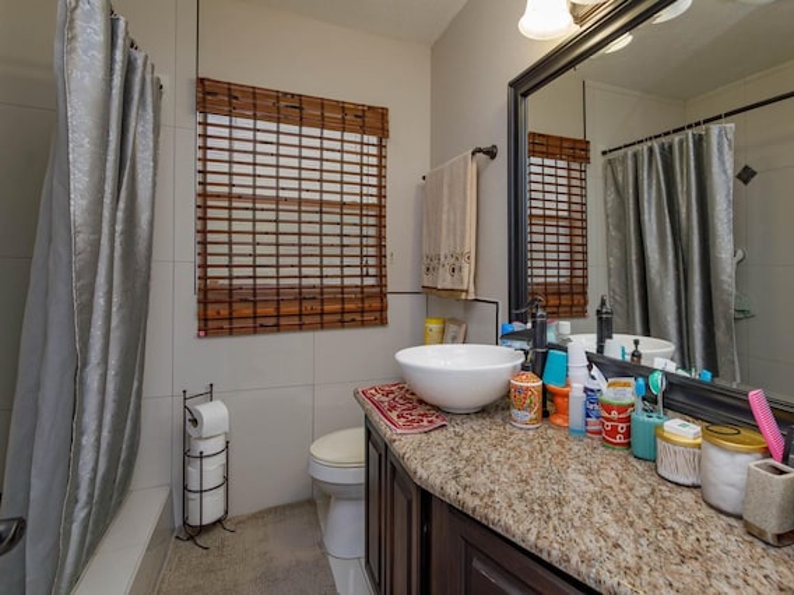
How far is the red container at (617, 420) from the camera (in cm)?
98.5
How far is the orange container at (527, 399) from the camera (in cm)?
112.0
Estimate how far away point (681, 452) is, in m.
0.811
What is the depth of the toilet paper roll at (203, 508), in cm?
193.0
